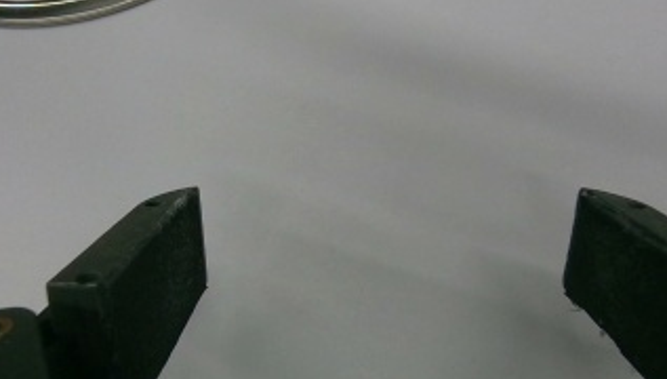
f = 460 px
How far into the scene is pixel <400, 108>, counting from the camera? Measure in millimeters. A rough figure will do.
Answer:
138mm
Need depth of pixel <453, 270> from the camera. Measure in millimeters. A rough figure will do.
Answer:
115mm
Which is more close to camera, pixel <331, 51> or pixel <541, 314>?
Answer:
pixel <541, 314>
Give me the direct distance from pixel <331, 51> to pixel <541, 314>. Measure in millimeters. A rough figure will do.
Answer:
100mm
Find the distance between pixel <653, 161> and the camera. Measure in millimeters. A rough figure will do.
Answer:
128mm
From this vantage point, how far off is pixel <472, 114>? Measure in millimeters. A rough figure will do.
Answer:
137mm
